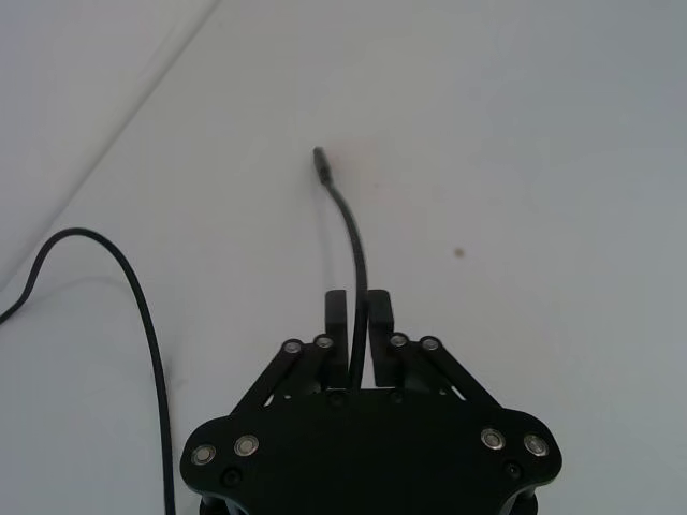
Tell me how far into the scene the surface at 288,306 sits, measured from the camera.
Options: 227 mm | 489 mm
227 mm
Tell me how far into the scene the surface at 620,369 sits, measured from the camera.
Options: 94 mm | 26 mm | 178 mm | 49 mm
178 mm
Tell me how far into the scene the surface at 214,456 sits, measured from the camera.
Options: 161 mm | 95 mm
95 mm
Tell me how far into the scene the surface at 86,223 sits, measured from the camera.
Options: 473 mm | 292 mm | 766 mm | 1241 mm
292 mm
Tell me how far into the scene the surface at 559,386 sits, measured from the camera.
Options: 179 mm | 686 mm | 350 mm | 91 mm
179 mm
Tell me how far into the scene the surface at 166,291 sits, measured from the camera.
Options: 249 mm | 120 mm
249 mm
